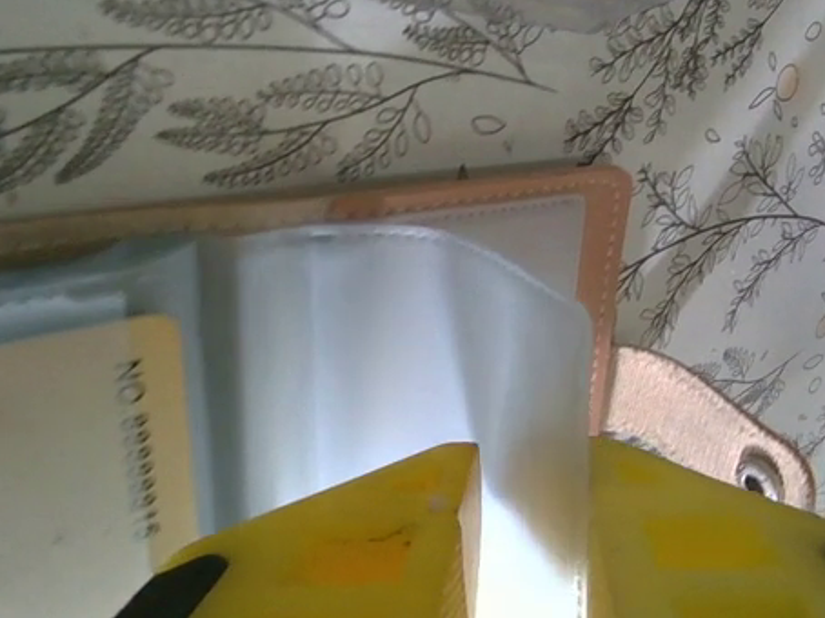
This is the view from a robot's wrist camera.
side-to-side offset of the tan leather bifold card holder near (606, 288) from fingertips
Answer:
right: 1.5 cm
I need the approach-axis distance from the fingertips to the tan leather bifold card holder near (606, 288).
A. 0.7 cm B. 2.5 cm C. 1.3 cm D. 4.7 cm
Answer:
D. 4.7 cm
